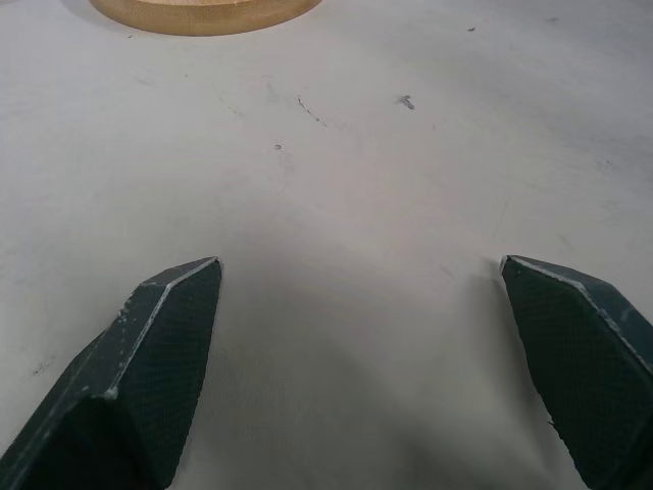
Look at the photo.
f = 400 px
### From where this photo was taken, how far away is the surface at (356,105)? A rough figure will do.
The depth of the surface at (356,105) is 15 cm.

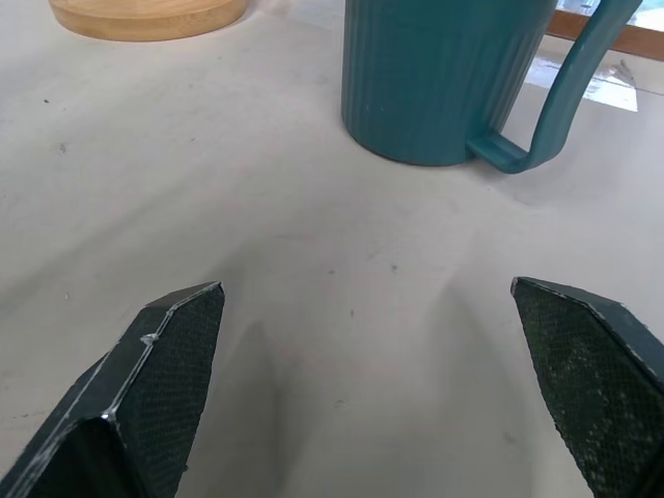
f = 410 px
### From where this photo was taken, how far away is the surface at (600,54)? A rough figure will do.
The depth of the surface at (600,54) is 13 cm.

